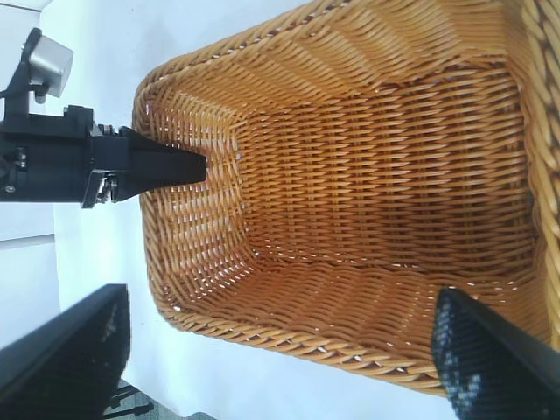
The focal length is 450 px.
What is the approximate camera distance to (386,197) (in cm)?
28.2

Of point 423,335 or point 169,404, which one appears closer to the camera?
point 423,335

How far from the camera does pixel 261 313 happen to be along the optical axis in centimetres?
28.0

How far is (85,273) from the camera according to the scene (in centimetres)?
57.5

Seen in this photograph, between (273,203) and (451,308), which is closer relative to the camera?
(451,308)

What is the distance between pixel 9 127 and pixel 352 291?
0.21 meters

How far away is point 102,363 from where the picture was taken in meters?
0.10

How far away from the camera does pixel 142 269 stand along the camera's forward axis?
1.603 ft

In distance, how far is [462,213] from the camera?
0.833 ft

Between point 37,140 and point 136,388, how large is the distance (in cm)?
36.1

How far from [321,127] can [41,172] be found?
176mm

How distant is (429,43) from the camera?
0.23 meters

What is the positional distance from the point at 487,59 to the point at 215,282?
22.9 cm

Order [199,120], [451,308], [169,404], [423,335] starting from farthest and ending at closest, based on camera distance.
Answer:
[169,404] → [199,120] → [423,335] → [451,308]

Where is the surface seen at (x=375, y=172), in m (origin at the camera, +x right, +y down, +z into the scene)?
(0.058, -0.022, 0.285)

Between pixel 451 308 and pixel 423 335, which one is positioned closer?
pixel 451 308

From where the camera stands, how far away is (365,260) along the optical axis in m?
0.29

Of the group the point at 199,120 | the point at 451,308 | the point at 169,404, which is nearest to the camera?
the point at 451,308

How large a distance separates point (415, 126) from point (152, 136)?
0.583 ft

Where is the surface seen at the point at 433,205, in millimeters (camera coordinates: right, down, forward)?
(88, -1, 264)

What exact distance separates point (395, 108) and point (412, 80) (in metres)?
0.02

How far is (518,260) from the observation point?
237 millimetres

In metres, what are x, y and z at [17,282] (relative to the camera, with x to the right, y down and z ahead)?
(-0.420, 0.116, 0.709)
